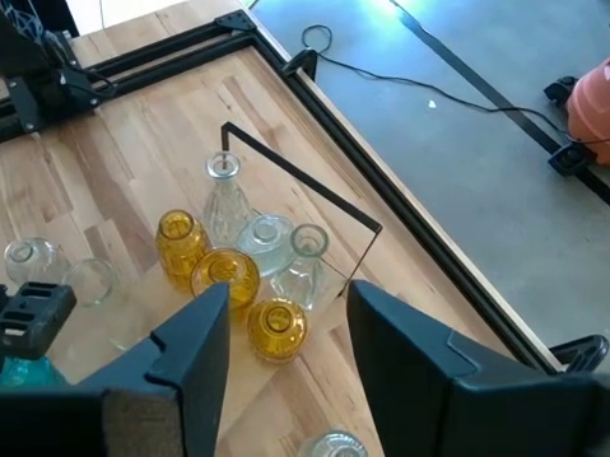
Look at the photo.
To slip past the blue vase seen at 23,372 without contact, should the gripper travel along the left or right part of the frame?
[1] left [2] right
2
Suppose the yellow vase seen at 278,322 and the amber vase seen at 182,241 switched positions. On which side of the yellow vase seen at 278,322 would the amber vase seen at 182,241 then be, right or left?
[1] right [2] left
1
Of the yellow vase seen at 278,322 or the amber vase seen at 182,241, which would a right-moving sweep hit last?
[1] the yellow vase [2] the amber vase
1
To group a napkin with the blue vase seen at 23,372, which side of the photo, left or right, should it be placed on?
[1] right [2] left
2
